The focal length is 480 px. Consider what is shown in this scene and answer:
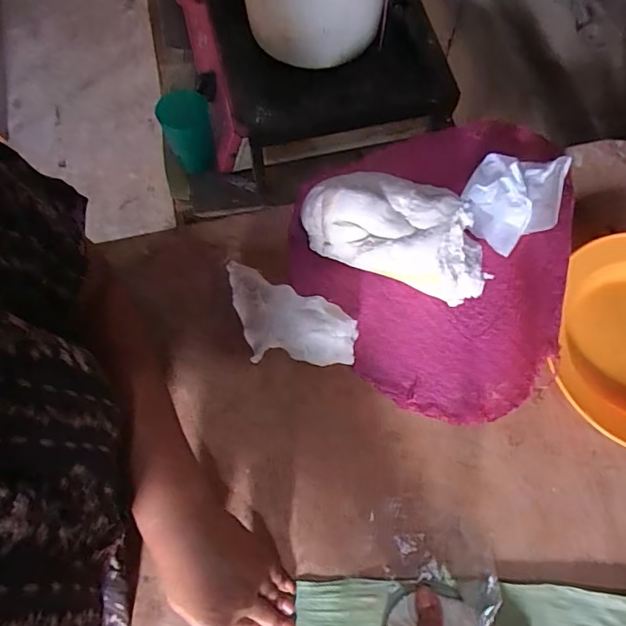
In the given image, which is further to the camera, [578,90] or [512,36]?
[512,36]

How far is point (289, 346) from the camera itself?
47.6 cm

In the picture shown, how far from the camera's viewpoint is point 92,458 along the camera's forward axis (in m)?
0.306

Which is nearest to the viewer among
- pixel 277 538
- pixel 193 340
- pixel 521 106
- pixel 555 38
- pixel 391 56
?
pixel 277 538

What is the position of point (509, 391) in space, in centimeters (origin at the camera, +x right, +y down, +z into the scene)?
(18.8, 7.6, 46.0)

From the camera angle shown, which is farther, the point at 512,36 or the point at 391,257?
the point at 512,36

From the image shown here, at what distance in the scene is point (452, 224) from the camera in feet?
1.482

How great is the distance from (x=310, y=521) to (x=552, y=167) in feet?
1.397

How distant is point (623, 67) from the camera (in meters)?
0.715

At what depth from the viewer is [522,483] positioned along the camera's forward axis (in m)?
0.465

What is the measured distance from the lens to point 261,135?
0.669m

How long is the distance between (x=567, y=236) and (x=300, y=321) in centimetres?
27.8

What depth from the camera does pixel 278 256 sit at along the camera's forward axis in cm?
52.5

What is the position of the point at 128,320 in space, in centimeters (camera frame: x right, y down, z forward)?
(-19.0, 0.8, 49.5)

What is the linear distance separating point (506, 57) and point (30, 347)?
0.939 meters

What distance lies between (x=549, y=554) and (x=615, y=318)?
0.828 feet

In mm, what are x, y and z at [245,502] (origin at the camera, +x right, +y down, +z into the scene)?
(-64, 180, 457)

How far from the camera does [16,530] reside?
0.780 feet

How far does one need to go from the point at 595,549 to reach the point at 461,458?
14.4cm

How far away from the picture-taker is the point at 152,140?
1702 mm

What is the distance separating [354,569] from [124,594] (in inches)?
8.01

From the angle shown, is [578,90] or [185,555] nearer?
[185,555]

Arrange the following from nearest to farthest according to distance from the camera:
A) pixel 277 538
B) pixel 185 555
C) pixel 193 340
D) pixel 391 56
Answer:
pixel 185 555, pixel 277 538, pixel 193 340, pixel 391 56
